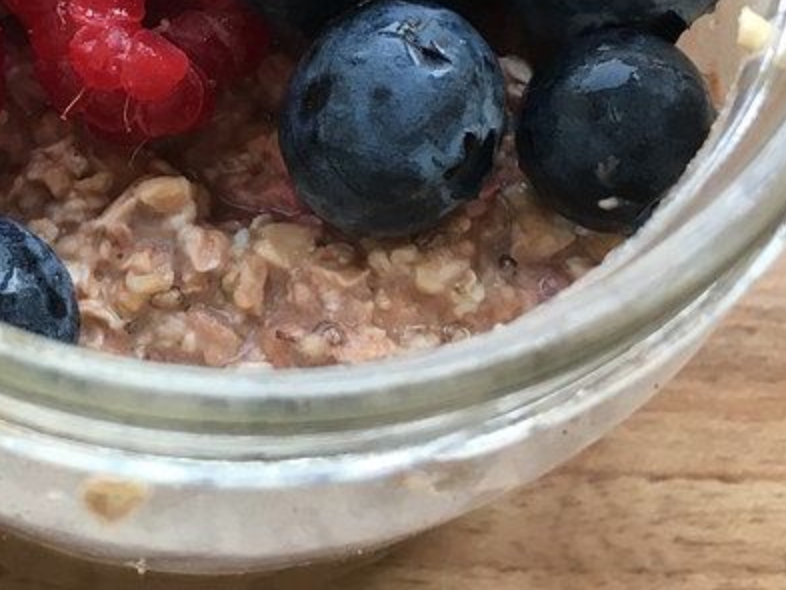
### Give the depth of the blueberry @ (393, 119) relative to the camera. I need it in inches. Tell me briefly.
The depth is 7.2 in.

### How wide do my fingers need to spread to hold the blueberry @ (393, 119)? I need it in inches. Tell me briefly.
I'd say 0.6 in.

